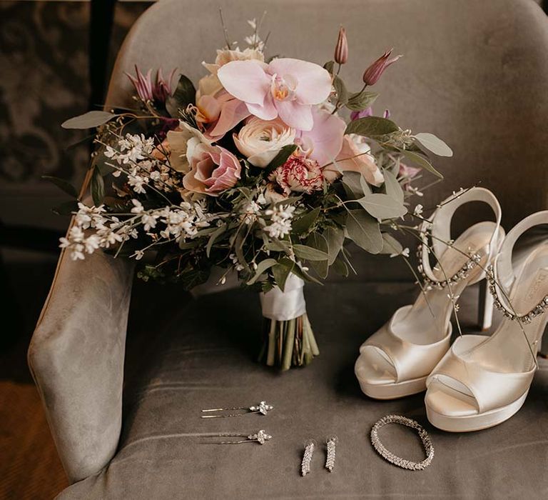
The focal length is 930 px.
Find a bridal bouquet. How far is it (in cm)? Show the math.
Location: (250, 181)
Edge pixels: (58, 184), (449, 153)
Apparent size = √((449 − 58)² + (184 − 153)²) = 392 px
Physical size ≈ 34.6 cm
Distance from the camera = focal length × physical size ÷ apparent size = 930 × 34.6 ÷ 392 = 82.1 cm
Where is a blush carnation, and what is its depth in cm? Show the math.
Location: (298, 176)
Edge pixels: (268, 177), (322, 174)
Apparent size = √((322 − 268)² + (177 − 174)²) = 54 px
Physical size ≈ 4.7 cm
Distance from the camera = focal length × physical size ÷ apparent size = 930 × 4.7 ÷ 54 = 80.9 cm
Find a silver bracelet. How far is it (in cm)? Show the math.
Location: (392, 455)
Edge pixels: (374, 425), (431, 461)
Apparent size = √((431 − 374)² + (461 − 425)²) = 67 px
Physical size ≈ 6.2 cm
Distance from the camera = focal length × physical size ÷ apparent size = 930 × 6.2 ÷ 67 = 86.1 cm
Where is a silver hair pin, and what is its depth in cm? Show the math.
Location: (248, 410)
Edge pixels: (201, 416), (273, 407)
Apparent size = √((273 − 201)² + (416 − 407)²) = 73 px
Physical size ≈ 7.0 cm
Distance from the camera = focal length × physical size ÷ apparent size = 930 × 7.0 ÷ 73 = 89.2 cm
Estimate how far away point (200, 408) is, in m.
0.91
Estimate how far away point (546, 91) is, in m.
0.99
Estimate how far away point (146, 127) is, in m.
0.95
